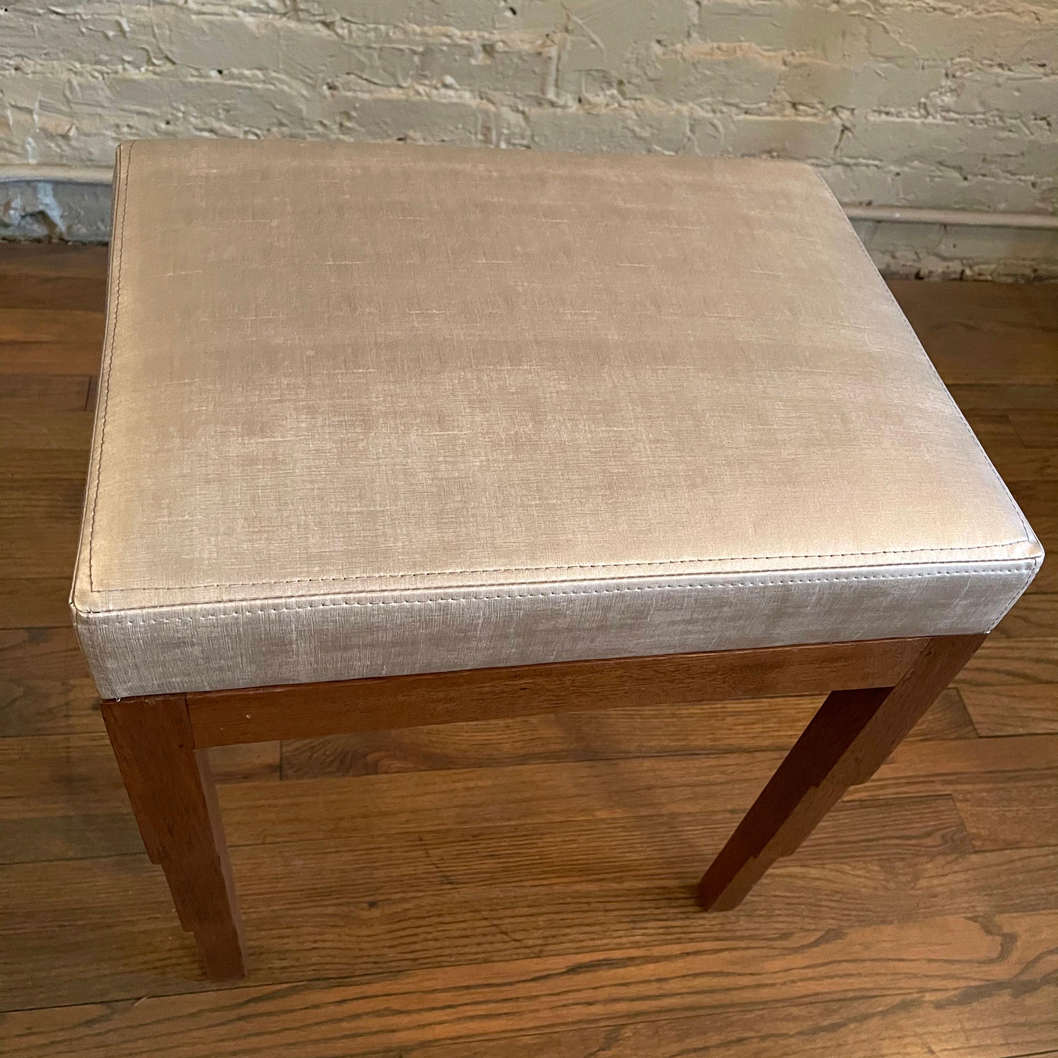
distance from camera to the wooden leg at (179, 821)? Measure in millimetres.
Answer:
Approximately 900 millimetres.
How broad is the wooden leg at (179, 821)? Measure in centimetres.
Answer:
Approximately 4.3 centimetres.
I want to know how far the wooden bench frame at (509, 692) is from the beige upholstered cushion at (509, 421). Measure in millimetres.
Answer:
They're about 147 millimetres apart.
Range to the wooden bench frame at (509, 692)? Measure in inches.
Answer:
I'd say 34.7 inches.
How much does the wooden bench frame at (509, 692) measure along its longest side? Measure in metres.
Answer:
0.471 metres end to end.
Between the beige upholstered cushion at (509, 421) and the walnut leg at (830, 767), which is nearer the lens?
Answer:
The beige upholstered cushion sits closer.
